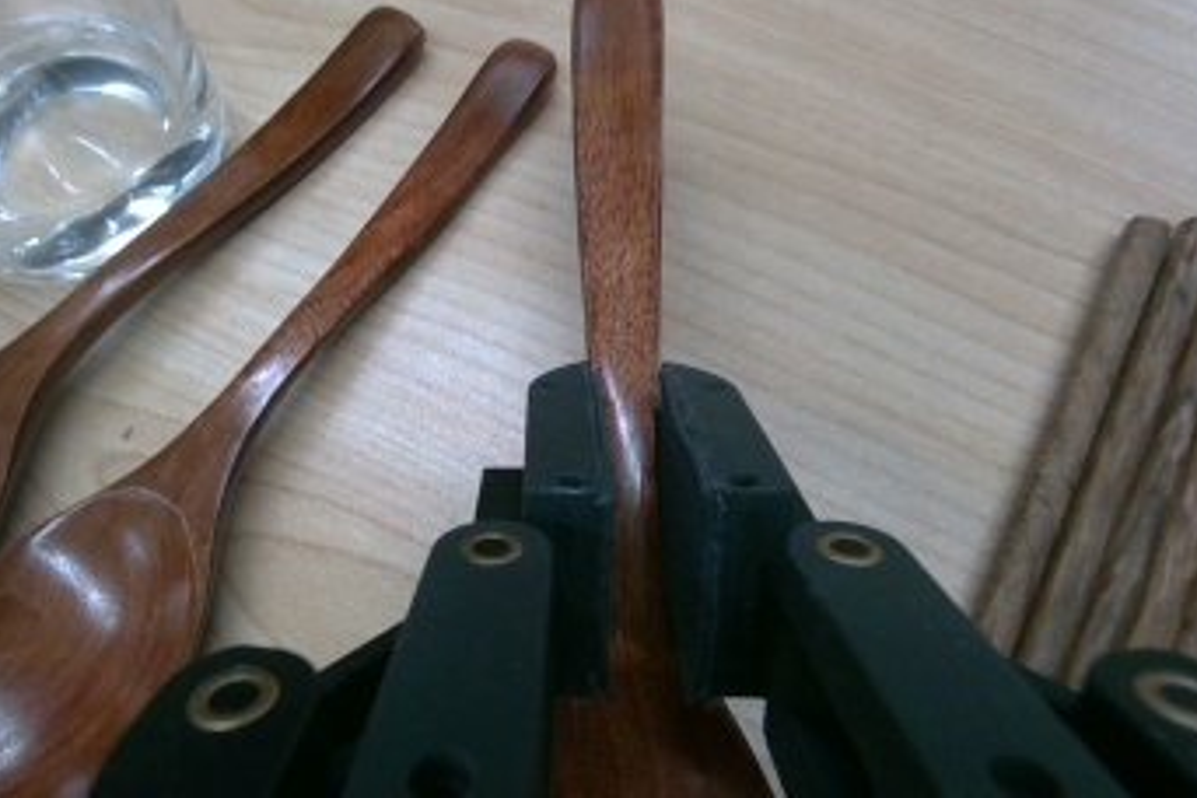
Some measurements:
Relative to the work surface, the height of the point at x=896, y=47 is 0.0 inches.
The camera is 5.2 inches above the work surface.
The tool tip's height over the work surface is 1.0 inches.
